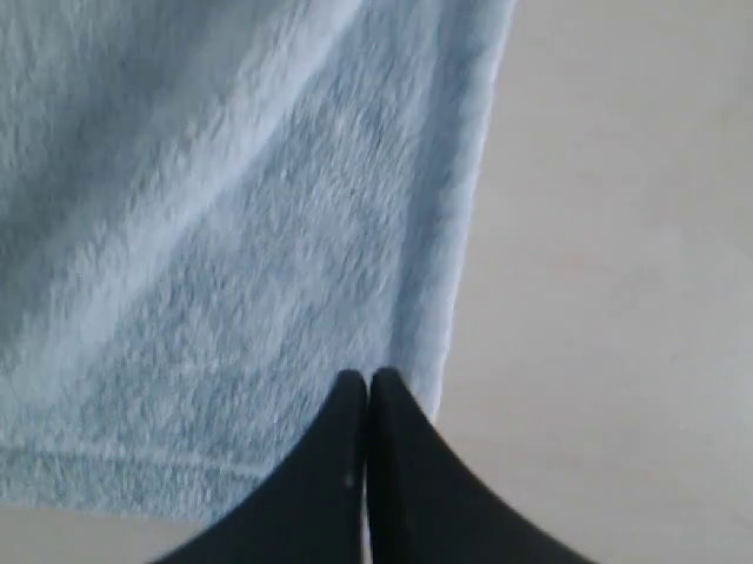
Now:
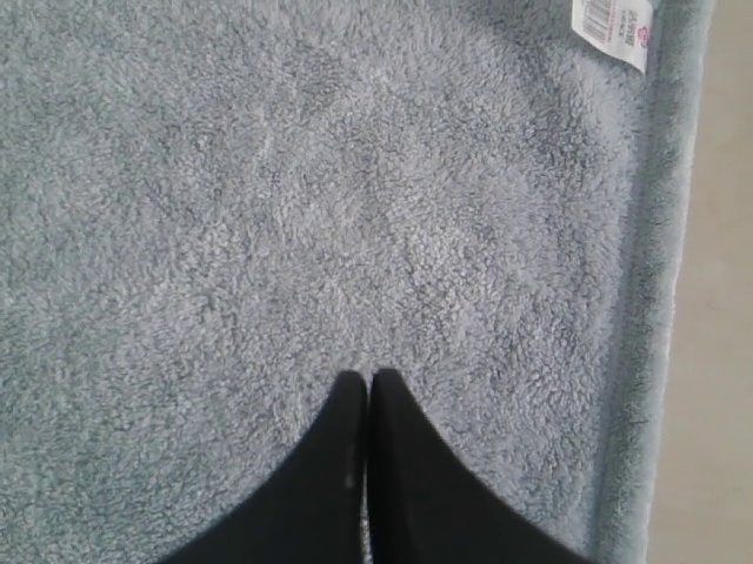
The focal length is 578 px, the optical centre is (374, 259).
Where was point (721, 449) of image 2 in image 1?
[634, 421]
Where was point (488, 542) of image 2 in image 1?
on the gripper
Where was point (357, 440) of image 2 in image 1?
on the gripper
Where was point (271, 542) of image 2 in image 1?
on the gripper
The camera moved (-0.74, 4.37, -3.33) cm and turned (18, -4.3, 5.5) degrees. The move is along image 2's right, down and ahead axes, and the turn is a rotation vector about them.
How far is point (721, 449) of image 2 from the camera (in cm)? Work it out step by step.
Same point in image 1: (634, 421)
Lens distortion: small
With the camera's turn undone = (634, 421) rotated by (-18, 4.3, -5.5) degrees = (761, 621)
Shift in y = 621 - 449 = 172 px
Pixels from centre = 621 - 259 = 362 px
Depth = (focal length * move down - pixels from centre * move ahead) / shift = (578 * 4.37 - 362 * (-3.33)) / 172 = (2525.86 - (-1205.46)) / 172 = 3731.32 / 172 = 21.7 cm
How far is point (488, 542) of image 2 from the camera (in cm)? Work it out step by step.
Same point in image 1: it moves with the camera, so can't triangulate
Depth by eye ~ 6.3 cm
